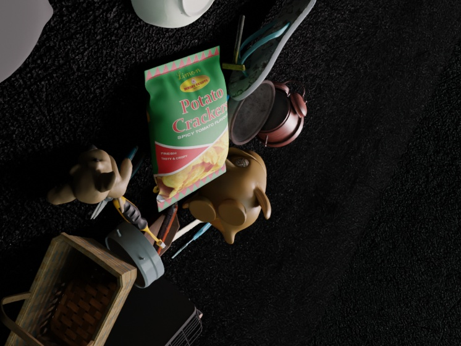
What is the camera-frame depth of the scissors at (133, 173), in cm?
98.5
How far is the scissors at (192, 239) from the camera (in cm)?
134.7
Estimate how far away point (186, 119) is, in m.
0.964
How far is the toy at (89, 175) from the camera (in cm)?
89.0
